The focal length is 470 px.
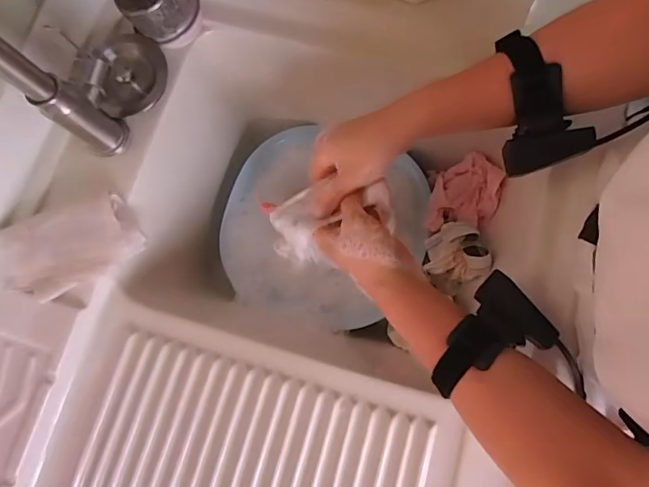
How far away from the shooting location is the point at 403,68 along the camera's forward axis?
1.539ft

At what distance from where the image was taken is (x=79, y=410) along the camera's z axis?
1.432 feet

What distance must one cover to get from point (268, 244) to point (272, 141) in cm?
12.8

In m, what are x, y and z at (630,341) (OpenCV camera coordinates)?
(0.161, 0.051, 0.233)

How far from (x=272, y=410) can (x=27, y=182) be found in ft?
1.033

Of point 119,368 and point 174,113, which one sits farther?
point 174,113

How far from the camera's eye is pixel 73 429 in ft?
1.422

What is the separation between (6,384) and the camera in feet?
1.441

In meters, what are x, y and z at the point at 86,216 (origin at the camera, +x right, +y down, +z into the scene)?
(-0.218, -0.025, 0.450)

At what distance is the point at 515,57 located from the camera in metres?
0.357

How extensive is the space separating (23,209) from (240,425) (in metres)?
0.288

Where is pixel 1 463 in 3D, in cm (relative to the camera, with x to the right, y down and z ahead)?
(-27.8, 19.1, 42.8)

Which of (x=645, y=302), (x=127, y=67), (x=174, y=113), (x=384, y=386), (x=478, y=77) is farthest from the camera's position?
(x=174, y=113)

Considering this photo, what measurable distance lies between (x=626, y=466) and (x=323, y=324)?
12.72 inches

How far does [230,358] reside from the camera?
43.6 cm

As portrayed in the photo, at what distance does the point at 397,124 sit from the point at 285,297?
240 mm

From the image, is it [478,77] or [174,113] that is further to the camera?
[174,113]

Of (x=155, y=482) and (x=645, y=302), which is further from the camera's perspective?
(x=155, y=482)

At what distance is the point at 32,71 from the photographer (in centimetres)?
37.1

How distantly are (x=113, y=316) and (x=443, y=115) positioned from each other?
0.350 m

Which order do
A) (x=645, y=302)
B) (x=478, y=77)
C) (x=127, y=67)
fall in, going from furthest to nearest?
1. (x=127, y=67)
2. (x=478, y=77)
3. (x=645, y=302)

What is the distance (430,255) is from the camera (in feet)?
1.722

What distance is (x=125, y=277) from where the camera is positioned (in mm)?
469
